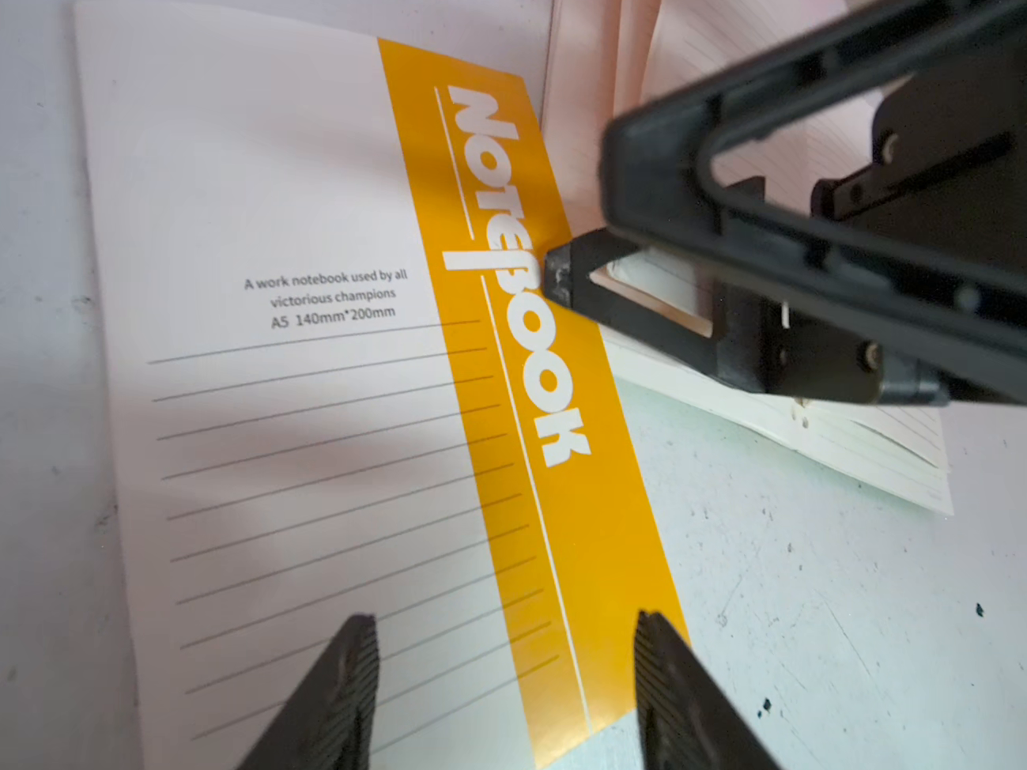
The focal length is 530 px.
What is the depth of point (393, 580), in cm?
14.2
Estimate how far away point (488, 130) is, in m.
0.203
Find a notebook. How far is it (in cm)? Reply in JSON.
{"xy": [375, 452], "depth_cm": 14.9}
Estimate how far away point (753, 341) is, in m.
0.176
